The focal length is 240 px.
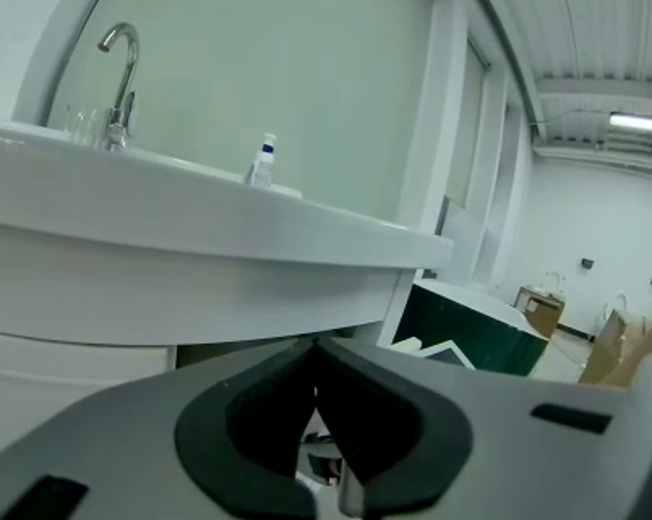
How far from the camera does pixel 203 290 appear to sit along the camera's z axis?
16.2 cm

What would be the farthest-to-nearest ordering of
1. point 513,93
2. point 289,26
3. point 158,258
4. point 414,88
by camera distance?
point 513,93 > point 414,88 > point 289,26 > point 158,258

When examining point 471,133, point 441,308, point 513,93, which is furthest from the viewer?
point 513,93

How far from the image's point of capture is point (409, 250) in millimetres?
279

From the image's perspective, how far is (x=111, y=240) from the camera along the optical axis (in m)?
0.103

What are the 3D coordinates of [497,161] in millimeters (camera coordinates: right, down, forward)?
(1361, -744, 1618)

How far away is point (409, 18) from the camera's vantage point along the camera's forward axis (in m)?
0.906

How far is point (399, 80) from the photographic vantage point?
0.988m

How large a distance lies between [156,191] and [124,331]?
100 millimetres

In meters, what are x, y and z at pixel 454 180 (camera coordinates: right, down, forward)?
(0.937, -0.555, 1.597)

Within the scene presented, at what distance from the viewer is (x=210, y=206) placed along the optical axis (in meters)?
0.130

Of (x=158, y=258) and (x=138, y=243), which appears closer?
(x=138, y=243)

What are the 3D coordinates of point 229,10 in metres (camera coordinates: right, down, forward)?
(-0.288, -0.750, 0.484)

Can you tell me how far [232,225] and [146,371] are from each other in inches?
5.22

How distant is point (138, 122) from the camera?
0.474 metres

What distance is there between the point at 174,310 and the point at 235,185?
9.7 cm

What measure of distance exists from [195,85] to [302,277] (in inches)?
26.78

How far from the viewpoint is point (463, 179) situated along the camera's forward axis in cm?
166.8

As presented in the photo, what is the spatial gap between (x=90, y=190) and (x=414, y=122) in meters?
1.390

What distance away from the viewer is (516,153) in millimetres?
2013

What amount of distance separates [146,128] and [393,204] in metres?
1.089

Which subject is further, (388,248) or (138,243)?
(388,248)

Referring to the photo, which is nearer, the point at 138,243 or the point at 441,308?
the point at 138,243
